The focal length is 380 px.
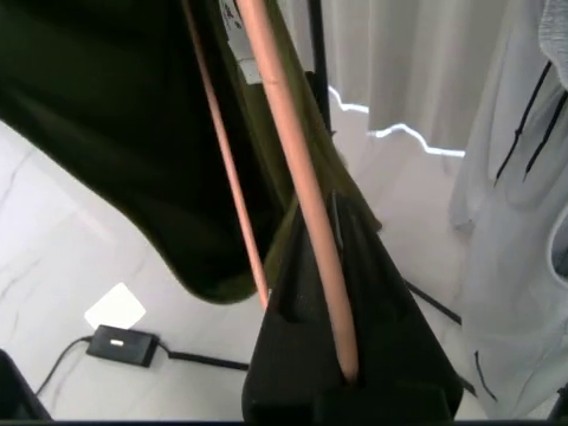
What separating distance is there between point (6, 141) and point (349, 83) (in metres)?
1.707

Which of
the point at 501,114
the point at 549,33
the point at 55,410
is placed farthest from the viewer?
the point at 55,410

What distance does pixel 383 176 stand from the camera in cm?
144.1

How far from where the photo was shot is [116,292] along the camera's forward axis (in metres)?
1.348

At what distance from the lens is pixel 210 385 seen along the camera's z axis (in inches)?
44.39

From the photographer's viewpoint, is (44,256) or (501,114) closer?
(501,114)

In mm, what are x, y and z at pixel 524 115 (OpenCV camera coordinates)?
(289, -117, 446)

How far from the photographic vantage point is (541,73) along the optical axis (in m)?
0.403

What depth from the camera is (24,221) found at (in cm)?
160.1

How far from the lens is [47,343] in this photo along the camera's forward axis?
127.0 centimetres

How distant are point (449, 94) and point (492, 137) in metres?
0.790

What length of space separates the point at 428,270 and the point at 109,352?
3.404 feet

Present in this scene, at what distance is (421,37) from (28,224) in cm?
165.5

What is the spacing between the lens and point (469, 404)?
978mm

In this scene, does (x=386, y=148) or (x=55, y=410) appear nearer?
(x=55, y=410)

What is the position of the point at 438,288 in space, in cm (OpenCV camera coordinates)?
(47.9, 23.2, 116.7)

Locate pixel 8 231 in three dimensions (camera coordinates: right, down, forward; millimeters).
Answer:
(-1127, 75, 1583)

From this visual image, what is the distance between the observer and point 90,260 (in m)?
1.444

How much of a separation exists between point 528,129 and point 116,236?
1.421 meters

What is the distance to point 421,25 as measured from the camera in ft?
3.820

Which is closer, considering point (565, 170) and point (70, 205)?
point (565, 170)

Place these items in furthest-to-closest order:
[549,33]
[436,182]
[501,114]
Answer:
[436,182] → [501,114] → [549,33]

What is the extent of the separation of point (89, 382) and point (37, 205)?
855 millimetres
